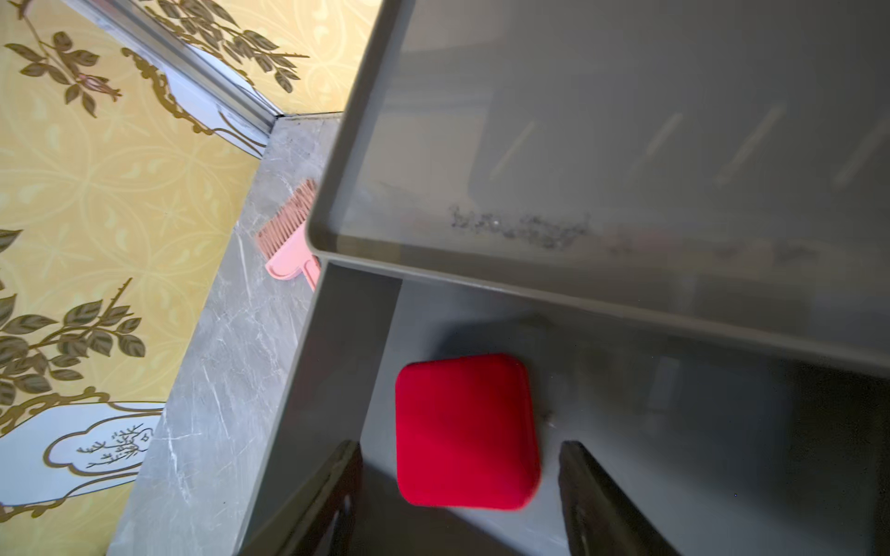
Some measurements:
### Is the pulled-out grey drawer seen at (x=337, y=367) to the right or left of the gripper in the image?
left

### To move the red box seen at (x=464, y=434) onto the spot where the pulled-out grey drawer seen at (x=337, y=367) is, which way and how far in camera left/right, up/down and forward/back? (Unit: inches)
2.3 to the left; 0.6 up; 1.2 forward

